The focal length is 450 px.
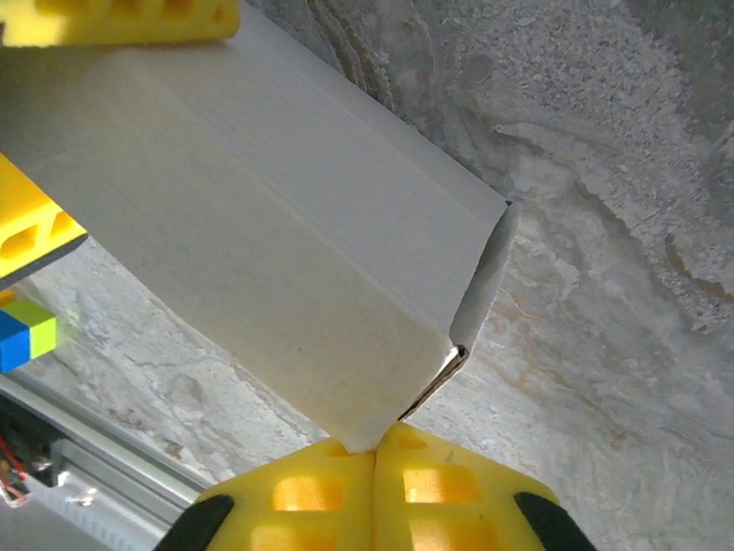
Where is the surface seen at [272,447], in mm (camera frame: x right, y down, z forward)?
(-64, 115, 299)

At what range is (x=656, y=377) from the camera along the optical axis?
196 millimetres

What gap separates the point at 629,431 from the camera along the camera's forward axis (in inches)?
8.23

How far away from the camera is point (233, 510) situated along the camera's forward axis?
2.39 inches

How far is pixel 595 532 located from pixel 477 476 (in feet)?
0.72

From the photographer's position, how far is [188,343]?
0.961 feet

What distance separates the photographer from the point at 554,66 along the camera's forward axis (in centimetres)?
17.0

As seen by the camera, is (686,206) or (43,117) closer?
(43,117)

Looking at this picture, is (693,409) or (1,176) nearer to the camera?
(1,176)

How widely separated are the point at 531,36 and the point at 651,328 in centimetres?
13.0

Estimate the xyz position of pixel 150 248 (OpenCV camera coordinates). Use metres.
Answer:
(-0.046, -0.006, 0.094)

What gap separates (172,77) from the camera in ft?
0.30

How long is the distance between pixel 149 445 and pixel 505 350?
290 mm

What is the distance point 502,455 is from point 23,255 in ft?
0.74

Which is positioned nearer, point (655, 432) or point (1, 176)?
point (1, 176)

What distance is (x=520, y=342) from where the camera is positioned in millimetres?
213

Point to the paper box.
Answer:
(265, 264)

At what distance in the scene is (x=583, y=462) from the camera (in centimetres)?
22.3
